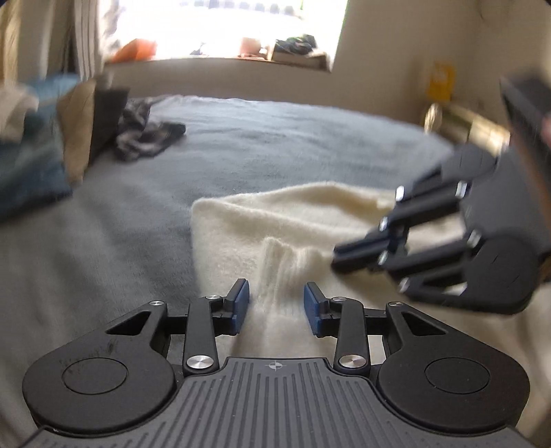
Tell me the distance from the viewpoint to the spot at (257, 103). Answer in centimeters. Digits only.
78.9
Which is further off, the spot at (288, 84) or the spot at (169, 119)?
spot at (288, 84)
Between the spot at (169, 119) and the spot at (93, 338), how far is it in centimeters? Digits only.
60.5
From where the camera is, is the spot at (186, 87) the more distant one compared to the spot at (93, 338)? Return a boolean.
True
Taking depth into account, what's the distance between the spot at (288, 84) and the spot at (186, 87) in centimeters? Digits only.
61.7
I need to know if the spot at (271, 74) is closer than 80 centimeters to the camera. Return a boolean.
False
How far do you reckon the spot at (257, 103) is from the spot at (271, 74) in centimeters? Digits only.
76.5
